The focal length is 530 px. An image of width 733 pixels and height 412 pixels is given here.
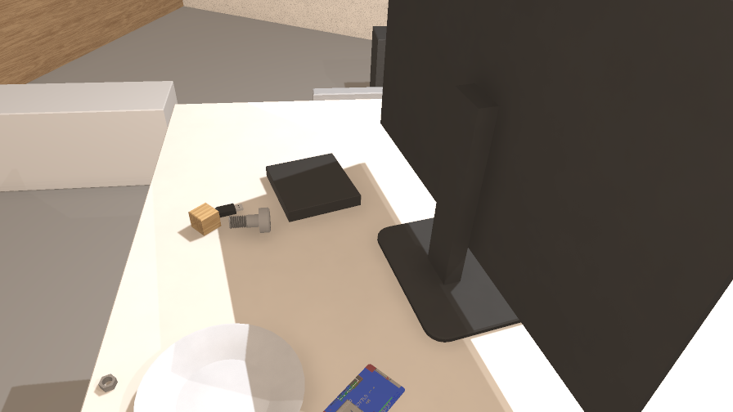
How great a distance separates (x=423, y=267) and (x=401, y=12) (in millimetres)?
368

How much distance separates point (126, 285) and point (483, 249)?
0.475m

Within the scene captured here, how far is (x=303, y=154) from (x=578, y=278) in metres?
0.601

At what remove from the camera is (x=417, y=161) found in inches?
31.46

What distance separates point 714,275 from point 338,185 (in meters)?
0.593

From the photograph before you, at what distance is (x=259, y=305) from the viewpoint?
69.1 centimetres

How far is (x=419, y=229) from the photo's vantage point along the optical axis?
80.7 centimetres

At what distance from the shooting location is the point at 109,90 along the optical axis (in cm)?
216.6

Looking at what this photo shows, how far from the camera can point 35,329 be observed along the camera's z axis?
1671 mm

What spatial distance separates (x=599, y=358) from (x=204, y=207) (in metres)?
0.571

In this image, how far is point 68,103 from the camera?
2.068 metres

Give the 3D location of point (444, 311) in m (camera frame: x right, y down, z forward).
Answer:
(0.102, 0.137, 0.683)

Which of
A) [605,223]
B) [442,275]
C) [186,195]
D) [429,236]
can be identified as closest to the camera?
[605,223]

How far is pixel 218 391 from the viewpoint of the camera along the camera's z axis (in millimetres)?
588

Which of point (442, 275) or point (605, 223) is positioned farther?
point (442, 275)

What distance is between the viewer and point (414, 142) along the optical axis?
79.8cm

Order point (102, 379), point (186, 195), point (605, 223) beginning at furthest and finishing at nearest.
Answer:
1. point (186, 195)
2. point (102, 379)
3. point (605, 223)

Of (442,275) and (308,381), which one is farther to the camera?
(442,275)

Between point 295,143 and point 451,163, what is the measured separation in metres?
0.443

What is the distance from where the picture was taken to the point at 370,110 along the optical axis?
1.112m

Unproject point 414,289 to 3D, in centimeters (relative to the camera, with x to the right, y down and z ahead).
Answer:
(6.5, 11.3, 71.0)

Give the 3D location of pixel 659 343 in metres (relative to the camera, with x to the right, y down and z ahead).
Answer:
(0.226, 0.106, 0.405)

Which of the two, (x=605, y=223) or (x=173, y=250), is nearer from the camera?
(x=605, y=223)
